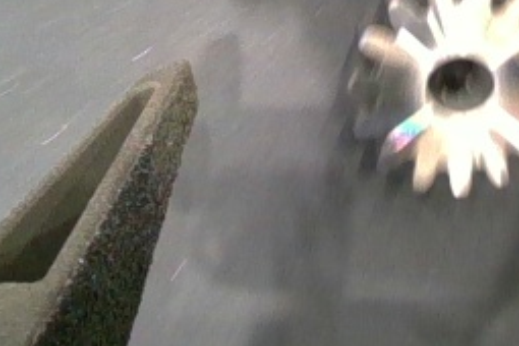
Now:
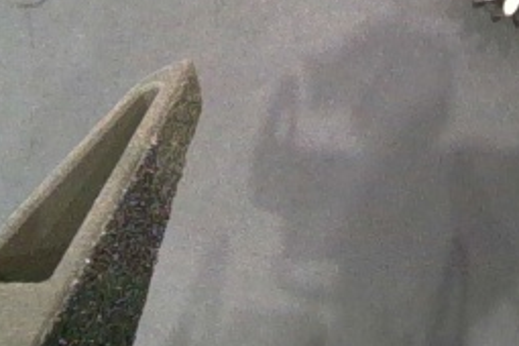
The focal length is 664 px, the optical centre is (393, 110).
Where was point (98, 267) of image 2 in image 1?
on the gripper
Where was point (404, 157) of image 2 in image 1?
[288, 339]
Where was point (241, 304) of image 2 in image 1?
out of view
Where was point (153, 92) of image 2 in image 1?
on the gripper
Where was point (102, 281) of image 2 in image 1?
on the gripper
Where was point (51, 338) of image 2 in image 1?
on the gripper
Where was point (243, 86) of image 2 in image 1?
hidden
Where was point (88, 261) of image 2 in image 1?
on the gripper
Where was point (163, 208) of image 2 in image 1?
on the gripper
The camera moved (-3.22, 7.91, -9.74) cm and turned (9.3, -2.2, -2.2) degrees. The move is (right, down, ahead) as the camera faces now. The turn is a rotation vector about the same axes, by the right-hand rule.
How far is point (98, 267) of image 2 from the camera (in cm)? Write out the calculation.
In image 1: it moves with the camera, so can't triangulate
Depth: about 8.3 cm
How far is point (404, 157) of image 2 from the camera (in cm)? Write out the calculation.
In image 1: (288, 339)
Lens distortion: small
With the camera's turn undone = (288, 339) rotated by (-9.3, 2.2, 2.2) degrees = (296, 462)
Shift in y = 462 - 157 = 305 px
Pixels from centre = 462 - 110 = 352 px
Depth = (focal length * move down - pixels from centre * move ahead) / shift = (664 * 7.91 - 352 * (-9.74)) / 305 = (5252.24 - (-3428.48)) / 305 = 8680.72 / 305 = 28.5 cm
